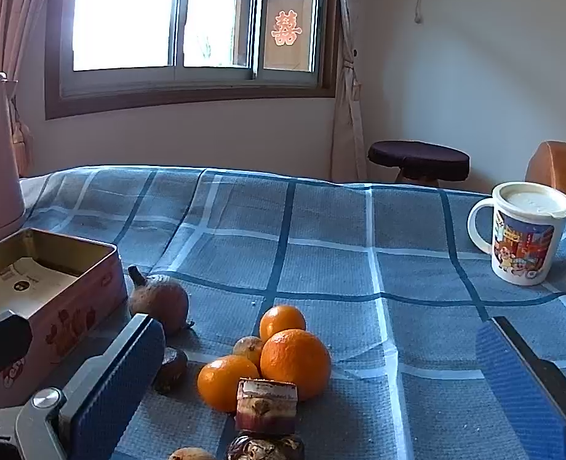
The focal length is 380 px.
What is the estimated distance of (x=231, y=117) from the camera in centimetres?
175.6

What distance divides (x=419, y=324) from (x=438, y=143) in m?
2.35

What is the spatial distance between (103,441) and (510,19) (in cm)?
261.8

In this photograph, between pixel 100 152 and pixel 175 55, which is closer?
pixel 100 152

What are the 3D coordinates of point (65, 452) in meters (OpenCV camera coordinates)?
(-0.046, 0.046, 0.059)

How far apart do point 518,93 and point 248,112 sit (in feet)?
5.46

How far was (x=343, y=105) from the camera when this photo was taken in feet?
7.89

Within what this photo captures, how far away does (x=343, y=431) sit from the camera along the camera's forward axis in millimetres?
207

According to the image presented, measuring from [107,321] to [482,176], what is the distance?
2.48 meters

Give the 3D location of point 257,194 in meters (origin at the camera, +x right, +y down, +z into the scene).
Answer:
(-0.034, -0.046, 0.495)

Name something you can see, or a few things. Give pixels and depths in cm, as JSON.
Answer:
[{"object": "oranges", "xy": [294, 364], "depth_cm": 22.2}, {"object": "tin box", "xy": [81, 315], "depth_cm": 27.1}]

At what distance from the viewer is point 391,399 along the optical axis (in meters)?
0.22

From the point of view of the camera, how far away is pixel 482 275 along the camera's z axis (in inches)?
15.30

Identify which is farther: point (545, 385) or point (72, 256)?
point (72, 256)

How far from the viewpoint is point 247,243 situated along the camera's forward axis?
440mm

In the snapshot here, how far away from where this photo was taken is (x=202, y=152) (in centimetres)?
167.4

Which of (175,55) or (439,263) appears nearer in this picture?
(439,263)

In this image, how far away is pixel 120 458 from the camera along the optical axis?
175 millimetres
